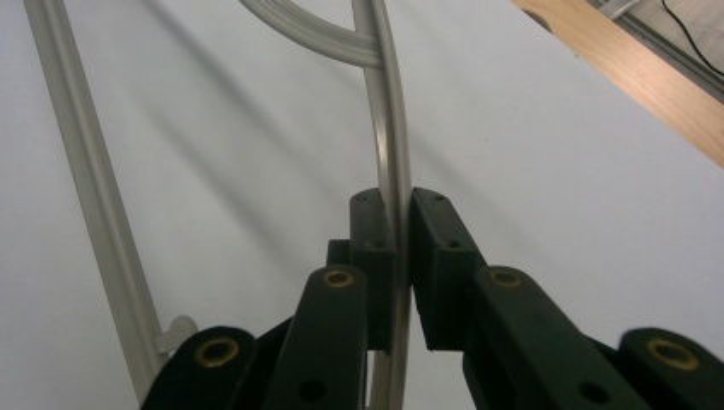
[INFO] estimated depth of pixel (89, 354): 17.4 cm
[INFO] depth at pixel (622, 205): 25.0 cm
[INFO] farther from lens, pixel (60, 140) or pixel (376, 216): Pixel (60, 140)
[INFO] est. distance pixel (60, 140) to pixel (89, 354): 12.3 cm
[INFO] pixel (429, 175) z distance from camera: 23.8 cm
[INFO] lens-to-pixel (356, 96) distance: 25.3 cm
